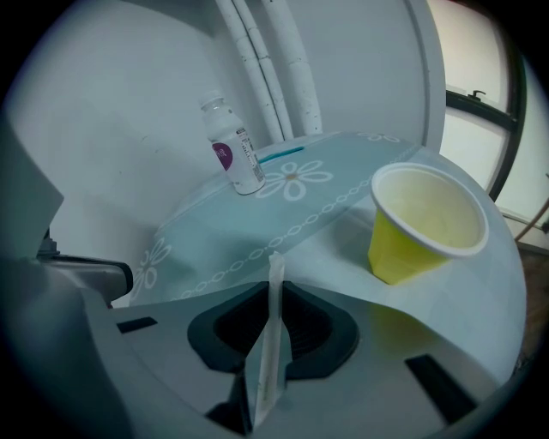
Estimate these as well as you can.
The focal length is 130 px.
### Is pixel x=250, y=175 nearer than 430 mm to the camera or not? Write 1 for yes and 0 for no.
1

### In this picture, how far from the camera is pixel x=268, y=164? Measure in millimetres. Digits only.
350

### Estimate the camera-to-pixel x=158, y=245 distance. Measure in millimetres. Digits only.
244

